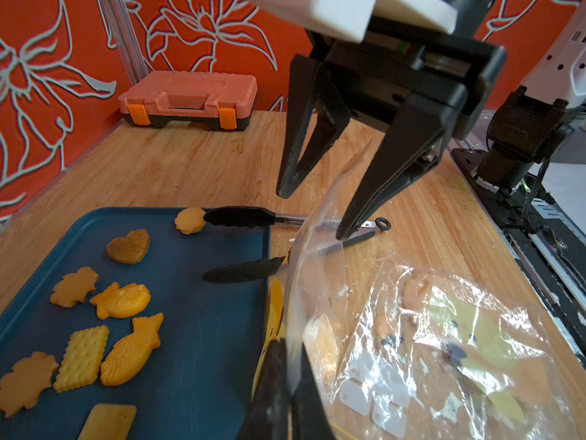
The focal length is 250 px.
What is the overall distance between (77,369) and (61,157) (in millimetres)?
412

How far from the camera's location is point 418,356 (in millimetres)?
251

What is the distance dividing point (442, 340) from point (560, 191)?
1.285 ft

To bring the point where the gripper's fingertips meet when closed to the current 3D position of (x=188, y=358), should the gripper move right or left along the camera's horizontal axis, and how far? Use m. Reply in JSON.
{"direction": "left", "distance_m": 0.099}

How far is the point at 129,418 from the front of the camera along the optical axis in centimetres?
20.5

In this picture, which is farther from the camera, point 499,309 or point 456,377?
point 499,309

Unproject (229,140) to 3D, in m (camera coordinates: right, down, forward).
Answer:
(-0.133, -0.158, 0.517)

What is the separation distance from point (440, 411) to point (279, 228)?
0.25 m

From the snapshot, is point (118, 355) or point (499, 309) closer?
point (118, 355)

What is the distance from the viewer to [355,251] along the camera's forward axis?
337mm

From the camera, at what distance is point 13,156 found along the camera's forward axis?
0.38 metres

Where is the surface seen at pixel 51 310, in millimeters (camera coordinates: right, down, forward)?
(-261, 91, 266)

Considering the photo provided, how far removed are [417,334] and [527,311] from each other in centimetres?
13.9

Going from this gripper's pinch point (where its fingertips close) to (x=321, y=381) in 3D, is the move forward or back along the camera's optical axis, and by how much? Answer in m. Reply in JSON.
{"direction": "forward", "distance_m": 0.135}

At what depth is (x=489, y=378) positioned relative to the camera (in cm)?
24.0

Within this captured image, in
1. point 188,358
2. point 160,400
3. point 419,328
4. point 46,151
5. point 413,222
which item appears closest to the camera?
point 160,400

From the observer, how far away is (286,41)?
594 millimetres

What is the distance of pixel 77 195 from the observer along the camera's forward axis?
389 mm

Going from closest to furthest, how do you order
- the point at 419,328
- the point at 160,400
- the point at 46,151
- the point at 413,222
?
the point at 160,400 < the point at 419,328 < the point at 413,222 < the point at 46,151

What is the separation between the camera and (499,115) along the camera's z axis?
0.37 meters

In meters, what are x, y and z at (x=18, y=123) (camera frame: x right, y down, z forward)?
(-0.436, -0.144, 0.382)

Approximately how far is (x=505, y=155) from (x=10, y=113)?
77.5 cm

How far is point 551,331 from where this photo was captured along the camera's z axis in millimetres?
275

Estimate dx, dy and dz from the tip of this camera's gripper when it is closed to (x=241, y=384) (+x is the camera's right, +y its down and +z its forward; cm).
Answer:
(-4.6, 9.2, 13.0)

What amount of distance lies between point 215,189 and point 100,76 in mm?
404

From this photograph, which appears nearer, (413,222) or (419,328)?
(419,328)

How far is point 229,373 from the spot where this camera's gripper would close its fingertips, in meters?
0.17
